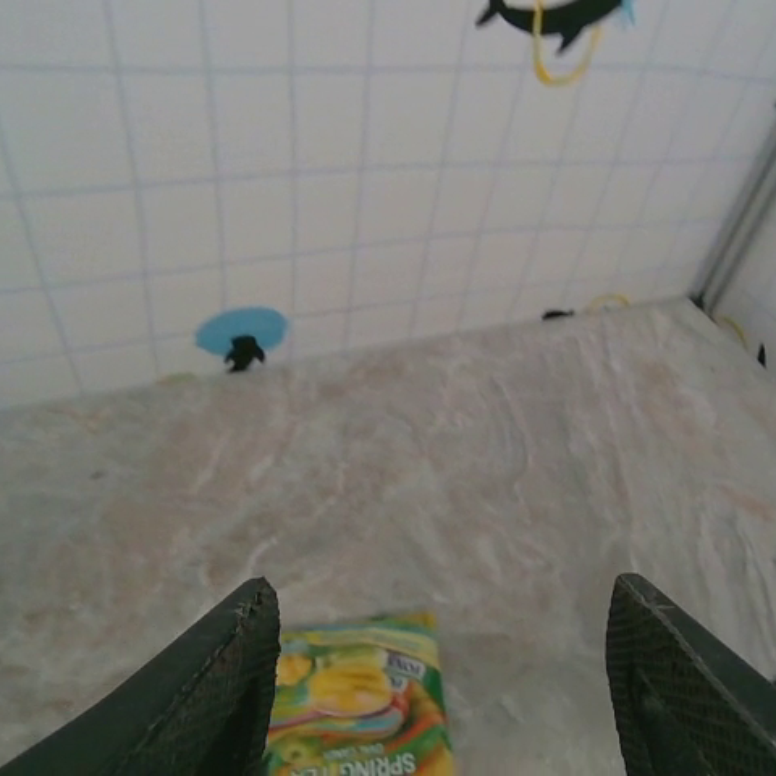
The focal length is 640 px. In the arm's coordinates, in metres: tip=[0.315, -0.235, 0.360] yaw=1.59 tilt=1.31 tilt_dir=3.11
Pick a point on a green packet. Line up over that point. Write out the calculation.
Green packet: at (359, 695)
Spot straight below the gripper: below the image
Offset right in the image ~ 0.003 m
Offset up in the image ~ 0.114 m
Image right, in the arm's axes = (cos(yaw), sin(yaw)) = (cos(1.59), sin(1.59)) = (-0.019, 1.000)
Image up, in the arm's axes = (-sin(yaw), cos(yaw)) = (-1.000, -0.019)
Move = offset right * image right + offset up * image up = 0.003 * (-0.019, 1.000) + 0.114 * (-1.000, -0.019) = (-0.114, 0.001) m
Goal = tip + move = (0.315, -0.235) + (-0.114, 0.001) = (0.201, -0.234) m
Distance to move = sqrt((-0.114)**2 + 0.001**2) = 0.114 m
Lined up already (within 0.02 m)? 0.114 >= 0.02, so no
